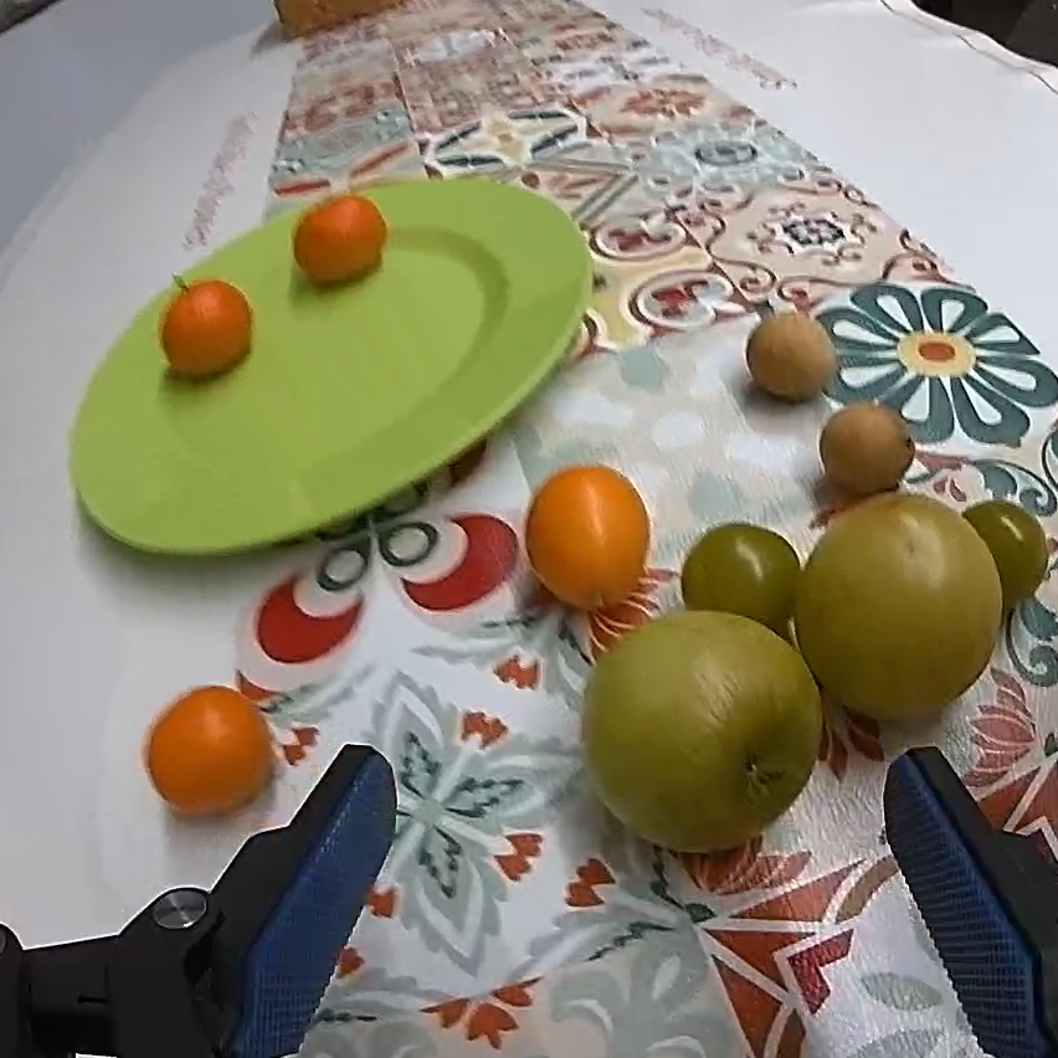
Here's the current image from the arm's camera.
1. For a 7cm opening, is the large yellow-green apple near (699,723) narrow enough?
Yep
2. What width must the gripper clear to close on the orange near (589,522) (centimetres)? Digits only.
3.0
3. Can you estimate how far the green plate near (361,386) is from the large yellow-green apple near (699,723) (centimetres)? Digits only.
19.0
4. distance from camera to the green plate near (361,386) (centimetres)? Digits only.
25.8
